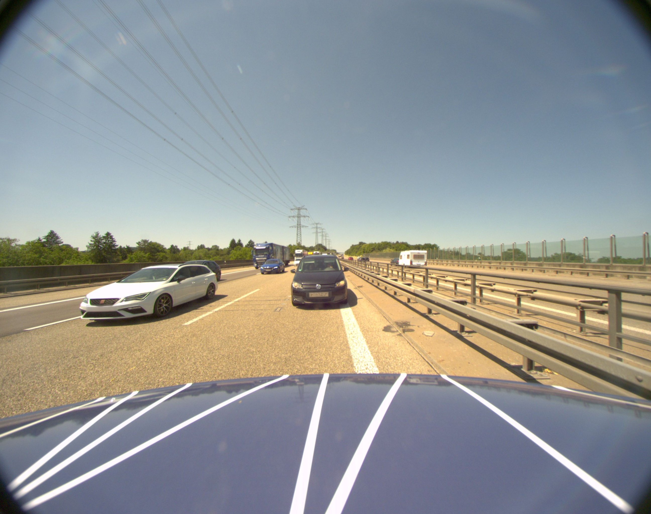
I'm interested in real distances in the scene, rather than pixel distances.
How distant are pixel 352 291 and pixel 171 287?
692cm

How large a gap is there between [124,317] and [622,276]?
31.4 metres

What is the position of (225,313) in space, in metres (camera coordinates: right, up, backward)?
(-3.15, -1.67, -7.11)

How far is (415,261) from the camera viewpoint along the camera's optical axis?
29.5m

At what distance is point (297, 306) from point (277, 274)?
1610 centimetres

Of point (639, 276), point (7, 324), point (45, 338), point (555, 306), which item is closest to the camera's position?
point (555, 306)

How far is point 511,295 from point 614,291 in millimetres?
11783

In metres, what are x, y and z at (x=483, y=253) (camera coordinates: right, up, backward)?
(24.02, 0.99, -35.02)

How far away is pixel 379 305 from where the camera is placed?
7188 millimetres

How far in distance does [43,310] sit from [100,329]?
5.22 meters

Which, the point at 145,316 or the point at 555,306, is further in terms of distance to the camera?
the point at 145,316

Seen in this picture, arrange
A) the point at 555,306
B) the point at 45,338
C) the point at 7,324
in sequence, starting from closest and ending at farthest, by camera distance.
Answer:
the point at 555,306, the point at 45,338, the point at 7,324

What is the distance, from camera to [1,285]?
10937 millimetres

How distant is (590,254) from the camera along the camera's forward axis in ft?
69.0

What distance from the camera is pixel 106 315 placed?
5.36 metres

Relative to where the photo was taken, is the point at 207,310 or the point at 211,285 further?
the point at 211,285

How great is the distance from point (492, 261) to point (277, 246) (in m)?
32.7

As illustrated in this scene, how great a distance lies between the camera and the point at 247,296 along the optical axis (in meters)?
10.2

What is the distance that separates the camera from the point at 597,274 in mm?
20186

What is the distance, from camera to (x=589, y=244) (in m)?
21.1

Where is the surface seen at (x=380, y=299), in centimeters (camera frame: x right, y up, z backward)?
(190, -141, -816)

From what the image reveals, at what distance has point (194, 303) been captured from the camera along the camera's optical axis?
7.77m

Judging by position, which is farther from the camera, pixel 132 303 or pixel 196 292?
pixel 196 292
